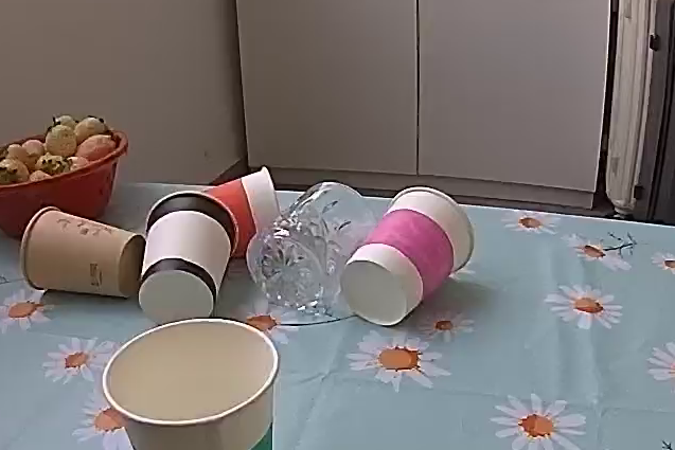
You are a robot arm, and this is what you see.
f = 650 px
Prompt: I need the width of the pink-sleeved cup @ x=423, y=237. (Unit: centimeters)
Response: Roughly 6.0 cm.

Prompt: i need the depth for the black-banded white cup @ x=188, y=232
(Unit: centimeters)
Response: Roughly 46.7 cm.

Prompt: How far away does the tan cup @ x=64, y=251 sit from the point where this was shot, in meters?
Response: Roughly 0.485 m.

